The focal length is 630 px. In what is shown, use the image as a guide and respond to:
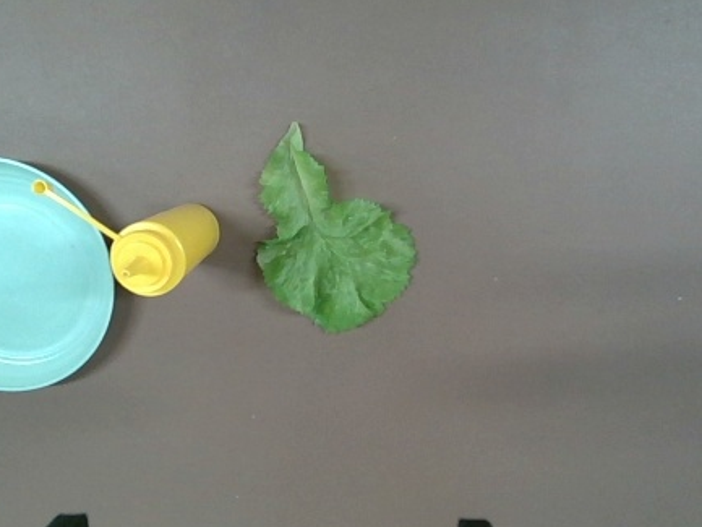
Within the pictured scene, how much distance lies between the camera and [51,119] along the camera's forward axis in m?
0.508

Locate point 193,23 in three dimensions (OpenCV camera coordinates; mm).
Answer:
(-124, -187, 497)

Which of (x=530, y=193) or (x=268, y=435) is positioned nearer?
(x=530, y=193)

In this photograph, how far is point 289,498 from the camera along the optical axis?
1.859 feet

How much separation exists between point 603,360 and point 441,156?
225 millimetres

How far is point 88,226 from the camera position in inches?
20.10

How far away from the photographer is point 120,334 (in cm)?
53.9

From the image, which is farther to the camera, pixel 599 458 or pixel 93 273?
pixel 599 458

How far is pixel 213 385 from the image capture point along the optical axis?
0.547 meters

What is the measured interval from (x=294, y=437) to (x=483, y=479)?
0.579ft

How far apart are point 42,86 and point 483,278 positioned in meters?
0.394

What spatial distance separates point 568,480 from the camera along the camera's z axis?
0.564 meters

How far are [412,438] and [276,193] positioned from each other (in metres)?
0.247

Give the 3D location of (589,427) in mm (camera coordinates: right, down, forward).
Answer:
(210, 145, 556)

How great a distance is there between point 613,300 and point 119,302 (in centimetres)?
42.2

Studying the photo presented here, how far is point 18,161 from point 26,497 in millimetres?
313

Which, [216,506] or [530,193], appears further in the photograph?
[216,506]

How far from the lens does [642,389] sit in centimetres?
55.0

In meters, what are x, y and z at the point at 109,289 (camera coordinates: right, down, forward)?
(-0.202, 0.022, 0.514)

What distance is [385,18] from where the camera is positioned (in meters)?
0.498

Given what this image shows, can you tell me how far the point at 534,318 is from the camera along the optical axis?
0.539 m
